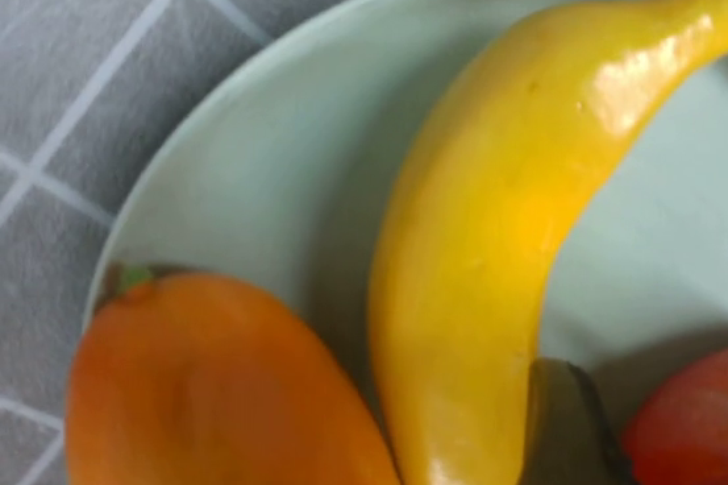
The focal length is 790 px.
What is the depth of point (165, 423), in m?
0.142
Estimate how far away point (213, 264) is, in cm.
17.9
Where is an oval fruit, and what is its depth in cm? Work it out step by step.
Location: (227, 446)
Opposite edges: (67, 419), (371, 419)
Apparent size = 371 - 67 = 304 px
Real size ≈ 5.8 cm
Depth = focal length × real size / apparent size = 790 × 5.8 / 304 = 15.1 cm
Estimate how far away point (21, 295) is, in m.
0.191
